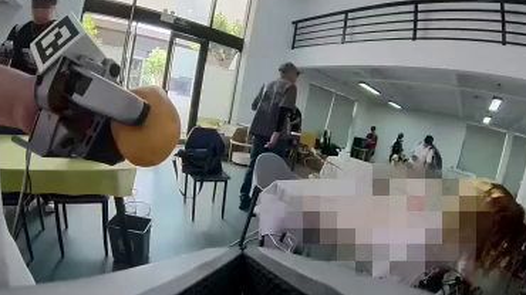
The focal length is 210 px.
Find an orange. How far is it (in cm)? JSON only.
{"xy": [147, 129], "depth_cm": 18.2}
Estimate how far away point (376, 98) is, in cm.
638.1
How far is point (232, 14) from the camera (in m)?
4.831
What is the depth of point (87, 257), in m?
1.300
